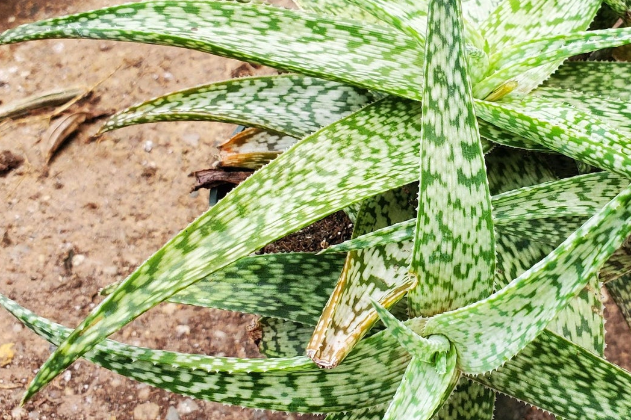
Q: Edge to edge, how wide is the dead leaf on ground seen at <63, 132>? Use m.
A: Approximately 0.013 meters.
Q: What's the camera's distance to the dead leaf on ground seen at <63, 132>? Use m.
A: Approximately 0.678 meters.
